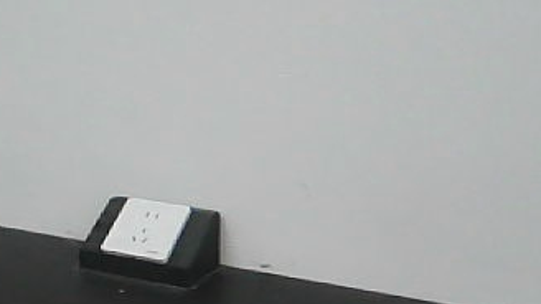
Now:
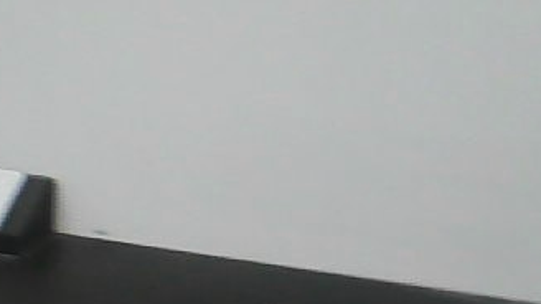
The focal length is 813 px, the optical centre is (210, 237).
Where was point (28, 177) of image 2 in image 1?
[196, 211]
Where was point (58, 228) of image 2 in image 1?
[225, 262]
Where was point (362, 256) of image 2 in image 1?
[538, 297]
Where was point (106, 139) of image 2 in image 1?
[273, 176]
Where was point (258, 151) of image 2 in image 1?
[427, 187]
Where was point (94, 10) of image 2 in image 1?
[265, 52]
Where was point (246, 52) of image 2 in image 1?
[417, 88]
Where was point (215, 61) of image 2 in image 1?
[384, 99]
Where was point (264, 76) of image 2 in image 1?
[435, 112]
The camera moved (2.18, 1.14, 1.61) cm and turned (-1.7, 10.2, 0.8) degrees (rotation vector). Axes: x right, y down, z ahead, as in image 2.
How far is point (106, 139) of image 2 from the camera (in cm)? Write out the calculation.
In image 1: (273, 176)
Lens distortion: small
Without the rotation = (273, 176) rotated by (1.7, -10.2, -0.8) degrees = (127, 152)
Parallax in x = 127 − 106 = 21 px
Pixels from centre = 127 − 210 = -83 px
Depth = (focal length × move right − pixels from centre × move ahead) ÷ parallax = (813 × 2.18 − (-83) × 1.61) ÷ 21 = (1772.34 − (-133.63)) ÷ 21 = 1905.97 ÷ 21 = 90.8 cm
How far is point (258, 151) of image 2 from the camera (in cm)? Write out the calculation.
In image 1: (427, 187)
Lens distortion: small
Without the rotation = (427, 187) rotated by (1.7, -10.2, -0.8) degrees = (277, 163)
Parallax in x = 277 − 258 = 19 px
Pixels from centre = 277 − 210 = 67 px
Depth = (focal length × move right − pixels from centre × move ahead) ÷ parallax = (813 × 2.18 − 67 × 1.61) ÷ 19 = (1772.34 − 107.87) ÷ 19 = 1664.47 ÷ 19 = 87.6 cm
